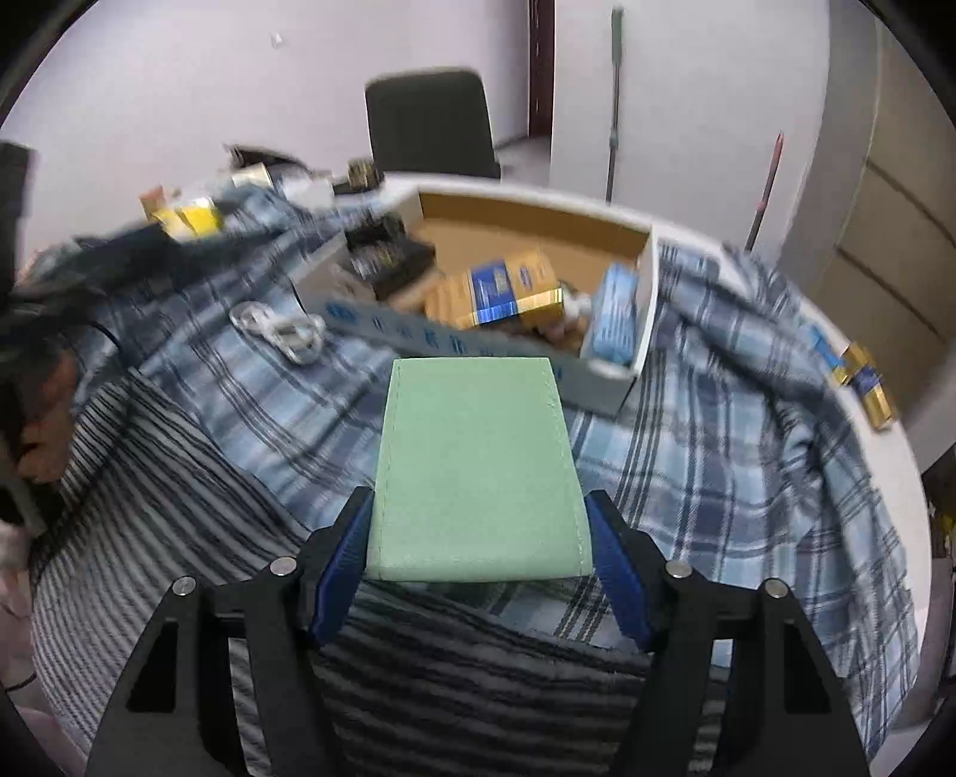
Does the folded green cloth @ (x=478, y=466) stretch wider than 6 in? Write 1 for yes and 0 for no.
0
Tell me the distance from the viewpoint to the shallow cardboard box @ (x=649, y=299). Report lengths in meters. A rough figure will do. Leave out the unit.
0.21
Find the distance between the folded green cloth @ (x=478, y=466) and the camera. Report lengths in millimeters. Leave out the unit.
123
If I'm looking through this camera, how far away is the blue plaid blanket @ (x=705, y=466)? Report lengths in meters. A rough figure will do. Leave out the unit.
0.18
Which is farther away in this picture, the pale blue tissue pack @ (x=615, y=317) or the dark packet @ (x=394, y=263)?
dark packet
